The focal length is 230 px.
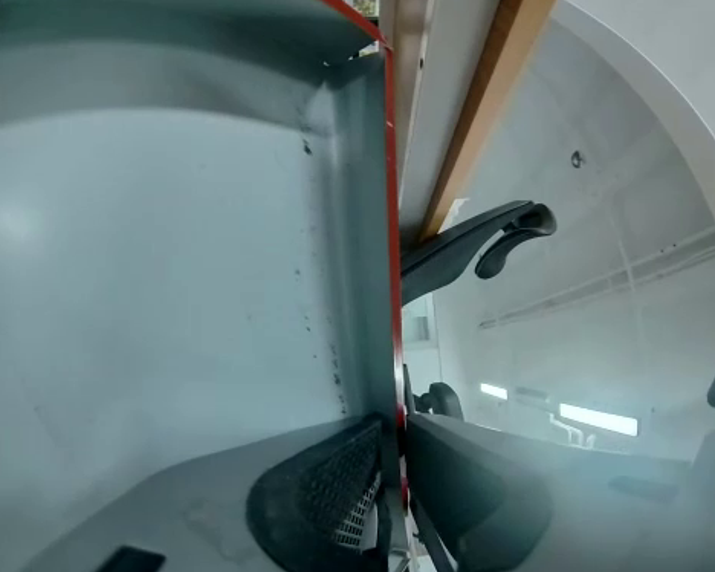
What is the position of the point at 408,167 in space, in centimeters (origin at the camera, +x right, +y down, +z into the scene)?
(6.7, -16.5, 29.8)

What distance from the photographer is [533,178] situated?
308.5 centimetres

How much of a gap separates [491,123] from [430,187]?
135mm

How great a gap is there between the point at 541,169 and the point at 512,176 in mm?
861

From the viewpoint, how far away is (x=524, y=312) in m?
3.578

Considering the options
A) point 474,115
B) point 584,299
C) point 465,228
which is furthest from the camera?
point 584,299

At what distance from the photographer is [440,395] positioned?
0.263m

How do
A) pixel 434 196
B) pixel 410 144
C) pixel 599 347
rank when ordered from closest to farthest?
pixel 410 144, pixel 434 196, pixel 599 347

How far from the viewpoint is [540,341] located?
3.147 meters

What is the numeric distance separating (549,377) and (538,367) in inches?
12.34

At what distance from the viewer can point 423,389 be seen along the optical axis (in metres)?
5.033

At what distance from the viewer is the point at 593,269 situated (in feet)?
6.763

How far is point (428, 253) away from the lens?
40.9 cm

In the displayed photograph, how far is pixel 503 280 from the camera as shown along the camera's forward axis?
174.17 inches

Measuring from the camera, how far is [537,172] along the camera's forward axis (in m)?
2.976

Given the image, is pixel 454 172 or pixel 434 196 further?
pixel 434 196

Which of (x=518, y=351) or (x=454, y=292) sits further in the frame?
(x=454, y=292)

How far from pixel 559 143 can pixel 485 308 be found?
3979 millimetres

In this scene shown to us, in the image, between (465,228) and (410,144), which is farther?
(465,228)

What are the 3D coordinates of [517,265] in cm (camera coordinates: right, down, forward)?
(308.4, -44.7, 387.4)

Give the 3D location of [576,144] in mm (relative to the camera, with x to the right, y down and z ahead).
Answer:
(2798, -1974, 2005)

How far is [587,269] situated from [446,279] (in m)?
3.031

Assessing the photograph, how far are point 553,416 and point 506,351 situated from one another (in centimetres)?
230.6
